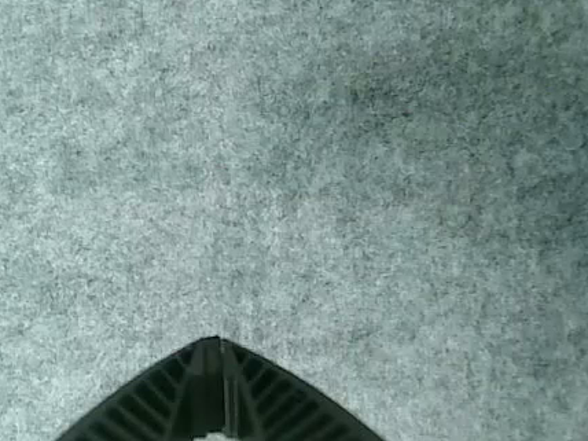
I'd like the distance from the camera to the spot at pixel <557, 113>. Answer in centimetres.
I'd say 20.3 cm.
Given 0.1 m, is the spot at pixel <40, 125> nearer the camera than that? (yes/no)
no
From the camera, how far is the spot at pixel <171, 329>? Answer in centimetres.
21.5 cm or so.
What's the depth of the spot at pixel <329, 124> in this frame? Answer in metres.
Roughly 0.206 m.
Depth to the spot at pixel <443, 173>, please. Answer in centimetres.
Depth: 20.6 cm.
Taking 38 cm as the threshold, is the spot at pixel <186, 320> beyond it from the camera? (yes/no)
no
